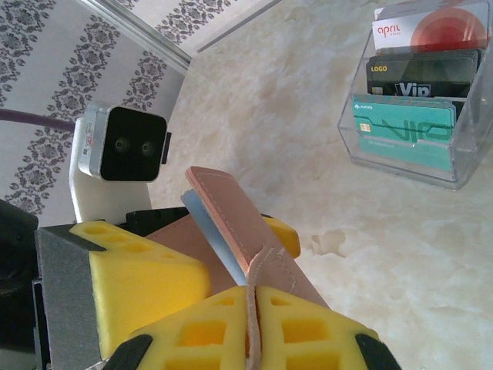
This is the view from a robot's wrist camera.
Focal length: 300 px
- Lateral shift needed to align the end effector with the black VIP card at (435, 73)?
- About 14.3 centimetres to the right, I think.
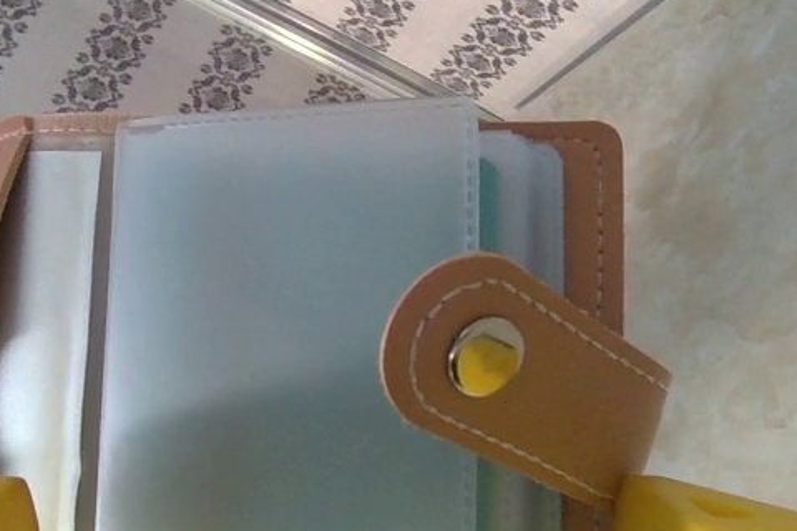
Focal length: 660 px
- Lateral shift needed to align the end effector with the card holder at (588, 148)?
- About 4.2 centimetres to the right, I think.
